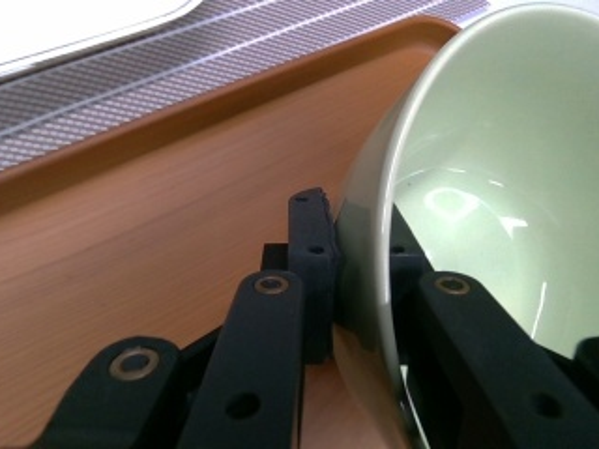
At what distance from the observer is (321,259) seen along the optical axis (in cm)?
7.7

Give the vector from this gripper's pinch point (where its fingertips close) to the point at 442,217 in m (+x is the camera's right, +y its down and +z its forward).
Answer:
(0.036, -0.004, 0.027)

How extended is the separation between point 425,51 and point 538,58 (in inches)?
3.48

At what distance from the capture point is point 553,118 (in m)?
0.114

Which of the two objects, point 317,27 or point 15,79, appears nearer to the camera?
point 15,79

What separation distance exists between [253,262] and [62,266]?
0.174 feet

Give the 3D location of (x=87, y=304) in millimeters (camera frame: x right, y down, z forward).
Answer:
(-57, 21, 110)

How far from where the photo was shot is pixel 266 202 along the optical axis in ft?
0.450

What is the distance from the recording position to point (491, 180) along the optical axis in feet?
0.446

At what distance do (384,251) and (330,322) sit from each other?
19 millimetres

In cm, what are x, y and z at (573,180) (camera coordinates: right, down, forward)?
(8.4, -1.4, 12.2)

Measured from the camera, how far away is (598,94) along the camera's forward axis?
10.2 centimetres

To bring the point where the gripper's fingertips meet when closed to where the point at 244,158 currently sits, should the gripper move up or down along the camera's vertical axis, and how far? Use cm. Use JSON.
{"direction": "up", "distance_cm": 2.4}

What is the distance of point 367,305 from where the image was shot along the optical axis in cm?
7.2

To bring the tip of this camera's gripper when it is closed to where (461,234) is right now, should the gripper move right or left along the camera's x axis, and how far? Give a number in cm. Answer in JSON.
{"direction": "right", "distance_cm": 4.3}

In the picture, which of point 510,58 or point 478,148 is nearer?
point 510,58

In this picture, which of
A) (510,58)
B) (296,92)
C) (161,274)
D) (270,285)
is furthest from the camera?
(296,92)

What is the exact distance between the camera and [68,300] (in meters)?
0.109

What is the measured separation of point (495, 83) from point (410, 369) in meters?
0.079

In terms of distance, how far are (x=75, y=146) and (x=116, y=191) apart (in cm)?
1.6

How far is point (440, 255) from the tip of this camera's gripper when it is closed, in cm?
4.5

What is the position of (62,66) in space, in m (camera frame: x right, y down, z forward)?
(-0.073, -0.049, 0.126)

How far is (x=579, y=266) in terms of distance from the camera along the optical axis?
123 mm

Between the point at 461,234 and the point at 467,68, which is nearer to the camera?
the point at 467,68

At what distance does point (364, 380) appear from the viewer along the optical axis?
0.079 meters

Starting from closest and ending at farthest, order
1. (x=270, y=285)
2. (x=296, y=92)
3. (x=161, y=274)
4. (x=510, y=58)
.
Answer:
1. (x=270, y=285)
2. (x=510, y=58)
3. (x=161, y=274)
4. (x=296, y=92)

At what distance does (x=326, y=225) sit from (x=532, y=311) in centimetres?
8.7
